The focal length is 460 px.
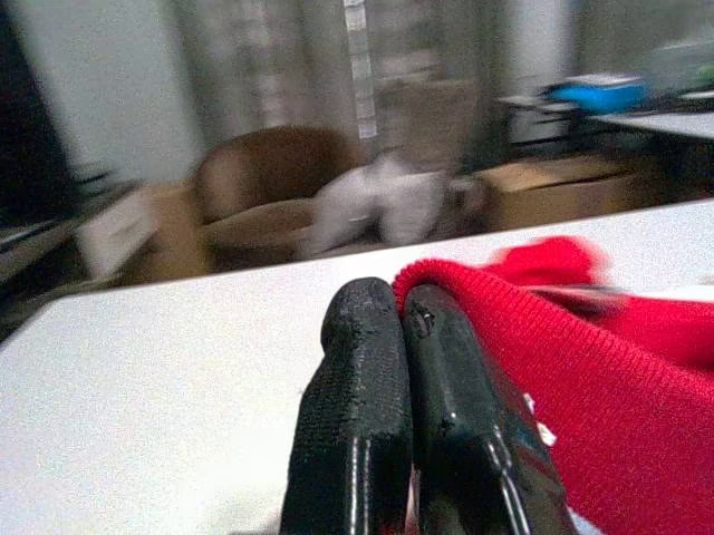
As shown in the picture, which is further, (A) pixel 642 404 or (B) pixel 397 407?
(A) pixel 642 404

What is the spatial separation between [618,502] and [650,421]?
1.7 cm

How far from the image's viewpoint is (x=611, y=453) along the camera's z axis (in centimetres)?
8.9

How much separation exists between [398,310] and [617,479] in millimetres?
55

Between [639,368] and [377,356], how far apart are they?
0.183 feet

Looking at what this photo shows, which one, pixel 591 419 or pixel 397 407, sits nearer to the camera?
pixel 397 407

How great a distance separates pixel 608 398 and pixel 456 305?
0.04 meters

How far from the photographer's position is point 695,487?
85mm

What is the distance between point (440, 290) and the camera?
0.09m

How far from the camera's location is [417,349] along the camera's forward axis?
2.84 inches

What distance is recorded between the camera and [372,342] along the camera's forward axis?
0.07 meters

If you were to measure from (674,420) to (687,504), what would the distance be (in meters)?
0.02

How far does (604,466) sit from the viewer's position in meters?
0.09

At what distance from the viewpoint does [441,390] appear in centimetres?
6.2

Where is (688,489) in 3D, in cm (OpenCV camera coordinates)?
(6.2, 4.1, 8.5)

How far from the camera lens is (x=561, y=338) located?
91mm

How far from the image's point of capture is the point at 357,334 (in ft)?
0.23

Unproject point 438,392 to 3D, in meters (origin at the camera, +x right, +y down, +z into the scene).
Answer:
(0.011, 0.017, 0.062)

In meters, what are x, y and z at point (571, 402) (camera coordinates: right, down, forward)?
(0.043, 0.027, 0.091)
